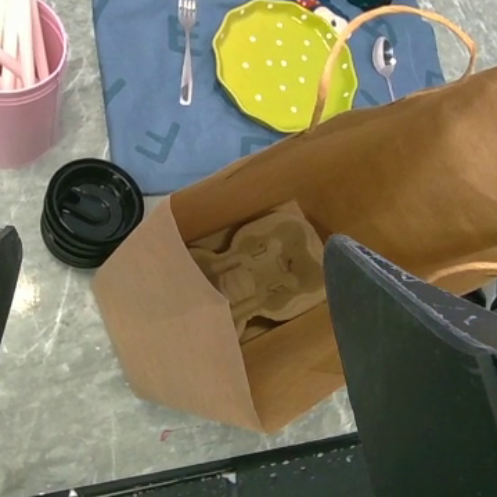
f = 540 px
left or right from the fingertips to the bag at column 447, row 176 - Right
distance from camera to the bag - 42 centimeters
